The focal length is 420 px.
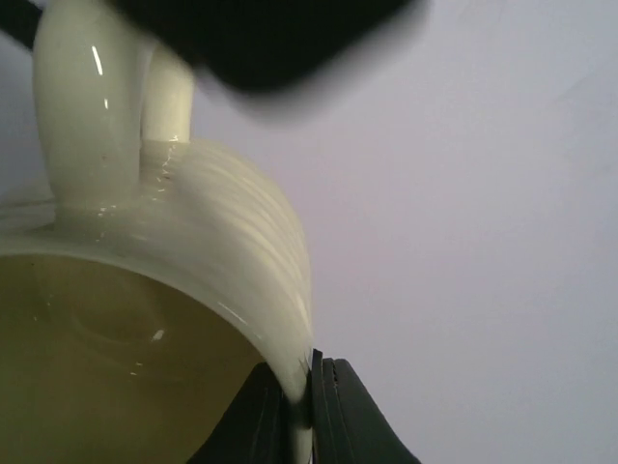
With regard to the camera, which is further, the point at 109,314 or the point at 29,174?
the point at 29,174

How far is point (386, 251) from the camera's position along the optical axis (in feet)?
1.406

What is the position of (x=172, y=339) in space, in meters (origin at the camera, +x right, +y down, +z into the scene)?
(-0.052, 0.041, 0.154)

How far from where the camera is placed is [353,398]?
0.071m

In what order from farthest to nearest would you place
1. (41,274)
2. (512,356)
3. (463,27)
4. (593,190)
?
(512,356), (593,190), (463,27), (41,274)

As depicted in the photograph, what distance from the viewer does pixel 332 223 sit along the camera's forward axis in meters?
0.425

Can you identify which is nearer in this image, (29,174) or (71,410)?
(71,410)

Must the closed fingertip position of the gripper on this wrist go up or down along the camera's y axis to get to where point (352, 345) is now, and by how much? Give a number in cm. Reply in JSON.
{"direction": "down", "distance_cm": 8.8}

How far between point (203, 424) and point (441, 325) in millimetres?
347

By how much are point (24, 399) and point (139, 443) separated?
0.127 feet

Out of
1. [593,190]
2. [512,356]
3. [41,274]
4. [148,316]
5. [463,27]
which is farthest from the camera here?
[512,356]

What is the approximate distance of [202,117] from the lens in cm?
40.5

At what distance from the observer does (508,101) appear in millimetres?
396

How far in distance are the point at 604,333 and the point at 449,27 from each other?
34.9 centimetres

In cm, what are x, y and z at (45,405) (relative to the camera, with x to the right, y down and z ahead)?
(-8.4, 5.5, 12.8)

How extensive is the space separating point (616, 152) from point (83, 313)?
0.469m

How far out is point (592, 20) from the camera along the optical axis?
1.257ft

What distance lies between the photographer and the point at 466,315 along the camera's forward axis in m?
0.436

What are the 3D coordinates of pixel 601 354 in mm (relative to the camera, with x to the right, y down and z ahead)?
(308, 129, 443)

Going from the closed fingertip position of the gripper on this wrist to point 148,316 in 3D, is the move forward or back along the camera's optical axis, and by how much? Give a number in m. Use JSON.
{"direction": "forward", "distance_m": 0.055}

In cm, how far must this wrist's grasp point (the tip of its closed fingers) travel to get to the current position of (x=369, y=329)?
36.3

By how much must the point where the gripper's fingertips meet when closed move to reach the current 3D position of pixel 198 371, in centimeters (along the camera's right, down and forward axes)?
(-4.0, 1.8, 5.9)

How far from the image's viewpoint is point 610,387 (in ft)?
1.476

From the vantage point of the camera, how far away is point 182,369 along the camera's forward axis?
154 mm

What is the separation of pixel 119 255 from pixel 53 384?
0.309 feet

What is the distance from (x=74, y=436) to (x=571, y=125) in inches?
17.87

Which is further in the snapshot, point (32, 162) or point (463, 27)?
point (32, 162)
